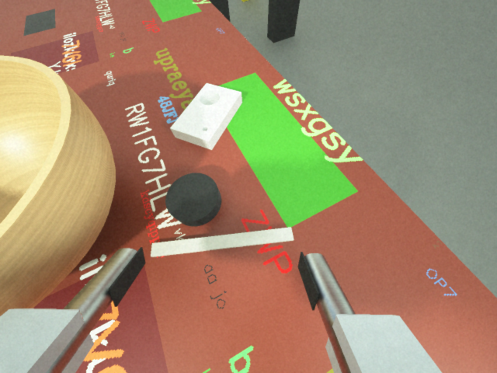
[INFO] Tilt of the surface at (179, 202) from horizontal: 0 degrees
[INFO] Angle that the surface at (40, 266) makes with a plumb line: 6 degrees
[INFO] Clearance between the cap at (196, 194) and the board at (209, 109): 3 cm
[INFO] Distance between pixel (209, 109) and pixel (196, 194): 9 cm
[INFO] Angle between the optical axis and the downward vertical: 27 degrees
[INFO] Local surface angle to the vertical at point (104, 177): 15 degrees
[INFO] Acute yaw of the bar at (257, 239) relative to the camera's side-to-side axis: 6 degrees
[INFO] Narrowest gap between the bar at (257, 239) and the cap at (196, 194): 1 cm
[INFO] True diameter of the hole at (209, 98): 2 cm
